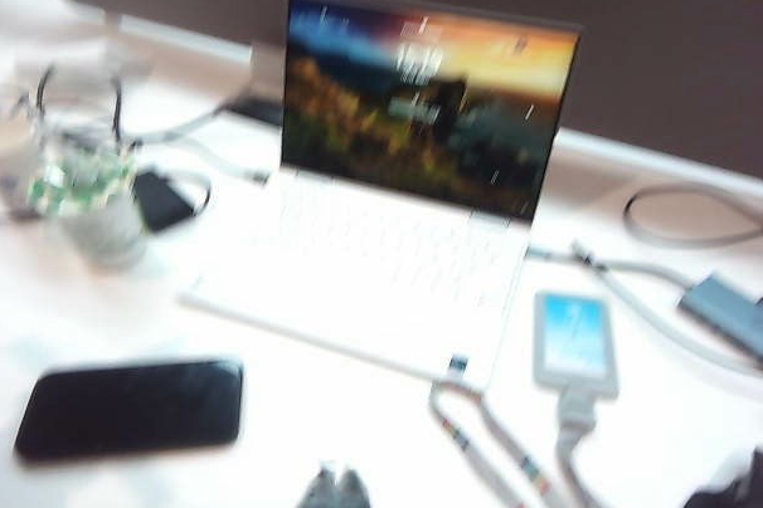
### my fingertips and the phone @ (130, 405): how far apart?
41.3 centimetres.

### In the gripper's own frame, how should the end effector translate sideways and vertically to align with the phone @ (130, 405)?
19.8 centimetres to the left; 25.5 centimetres down.

